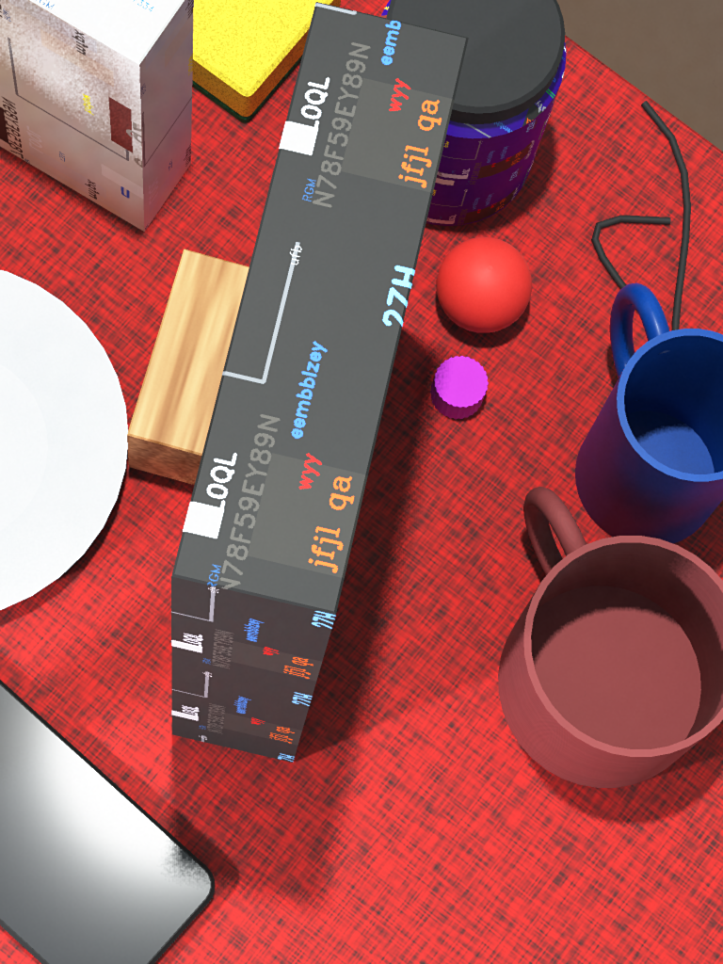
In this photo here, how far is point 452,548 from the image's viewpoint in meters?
1.079

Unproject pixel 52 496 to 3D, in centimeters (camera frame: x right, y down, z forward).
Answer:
(-13.5, 0.6, 106.4)

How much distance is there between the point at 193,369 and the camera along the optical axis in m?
1.041

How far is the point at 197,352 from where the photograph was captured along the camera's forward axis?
41.06 inches

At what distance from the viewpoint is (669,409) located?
109.2cm

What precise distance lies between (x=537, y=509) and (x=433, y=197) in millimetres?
153

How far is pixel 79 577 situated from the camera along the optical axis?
1.063 metres

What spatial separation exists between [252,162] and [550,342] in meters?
0.160

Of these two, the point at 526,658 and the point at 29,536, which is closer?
the point at 526,658

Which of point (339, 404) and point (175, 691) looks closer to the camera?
point (339, 404)

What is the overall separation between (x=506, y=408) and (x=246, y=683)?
0.245 metres

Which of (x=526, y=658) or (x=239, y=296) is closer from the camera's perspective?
(x=526, y=658)

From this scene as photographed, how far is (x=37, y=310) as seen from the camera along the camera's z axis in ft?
3.535

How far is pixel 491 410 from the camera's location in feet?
3.603

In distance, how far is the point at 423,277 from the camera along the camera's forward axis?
43.83 inches

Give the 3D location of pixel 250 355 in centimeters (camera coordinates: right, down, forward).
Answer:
(-3.6, -4.1, 79.2)

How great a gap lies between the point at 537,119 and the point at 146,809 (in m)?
0.336
